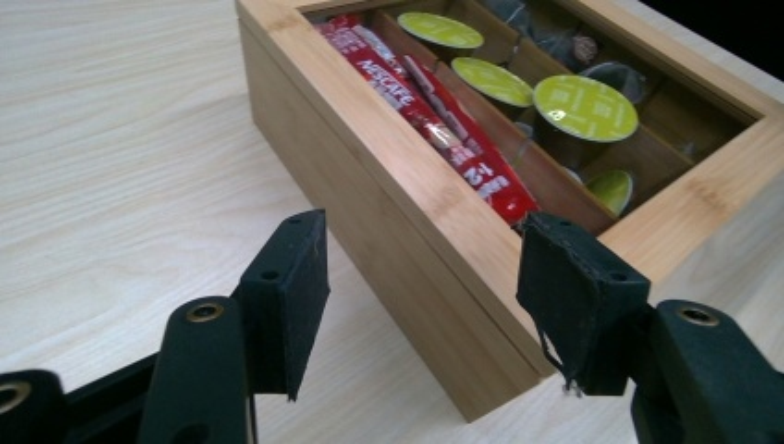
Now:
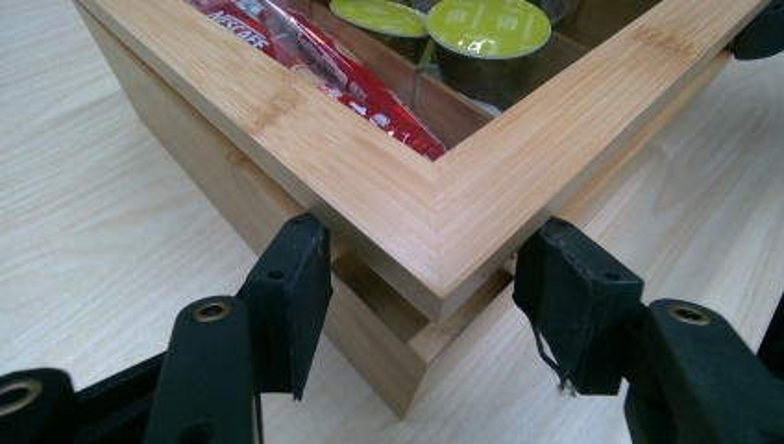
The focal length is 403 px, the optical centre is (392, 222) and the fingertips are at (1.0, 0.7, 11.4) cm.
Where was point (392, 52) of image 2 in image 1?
[502, 115]
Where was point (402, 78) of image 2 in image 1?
[509, 140]
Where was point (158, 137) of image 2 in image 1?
[270, 143]
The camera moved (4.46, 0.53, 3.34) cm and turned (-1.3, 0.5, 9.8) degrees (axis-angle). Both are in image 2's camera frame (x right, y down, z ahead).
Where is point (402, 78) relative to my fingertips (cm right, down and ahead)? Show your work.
In image 1: (509, 140)
Lens distortion: small
Without the rotation = (509, 140) rotated by (1.3, -0.5, -9.8) degrees = (489, 112)
Disparity in x = 489 - 402 = 87 px
Pixels from centre = 489 - 392 = 97 px
Depth = (focal length · move right - pixels from centre · move ahead) / disparity = (403 · 4.46 - 97 · 3.34) / 87 = (1797.38 - 323.98) / 87 = 1473.4 / 87 = 16.9 cm
Right of the camera = (x - centre x) · depth / focal length = (402 - 392) · 16.9 / 403 = 0.4 cm
Down from the camera = (y - centre y) · depth / focal length = (78 - 222) · 16.9 / 403 = -6.0 cm
Offset = (right, down, depth) - fingertips = (0.4, -6.0, 16.9) - (1.0, 0.7, 11.4) = (-0.6, -6.7, 5.5) cm
Between the fingers? no
